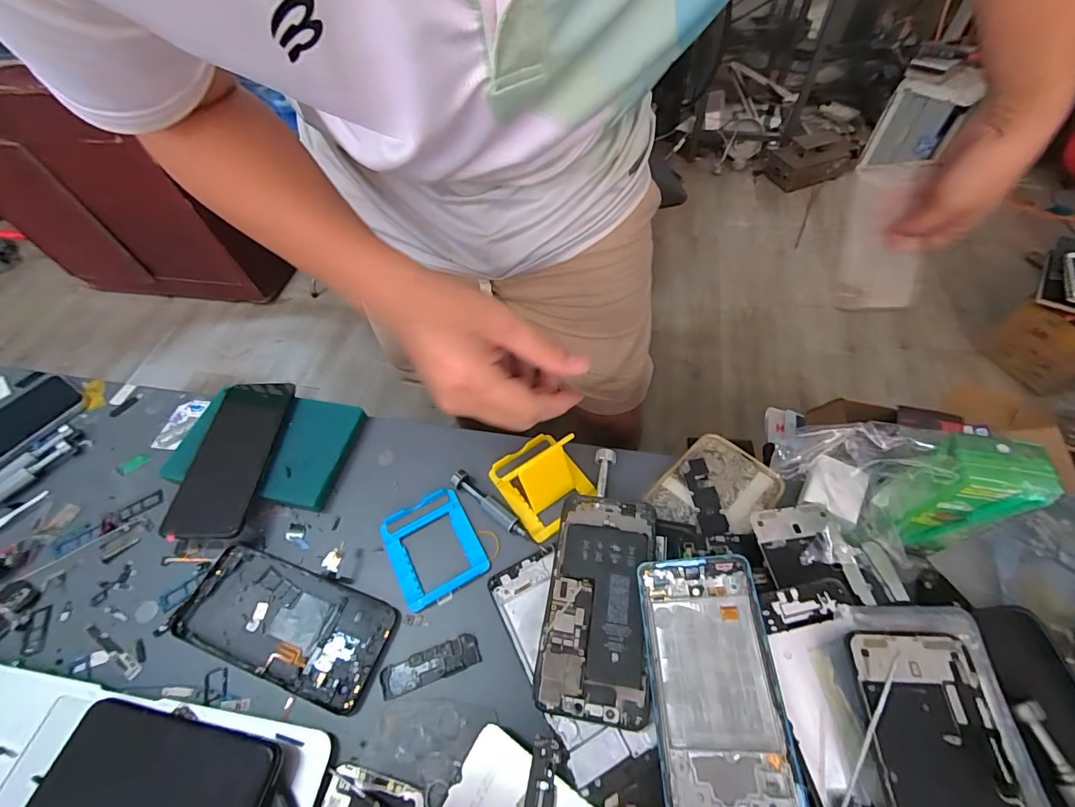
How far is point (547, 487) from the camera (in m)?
0.364
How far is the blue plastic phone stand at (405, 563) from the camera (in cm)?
38.6
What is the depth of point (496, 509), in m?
0.388
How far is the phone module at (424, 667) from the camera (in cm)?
33.6
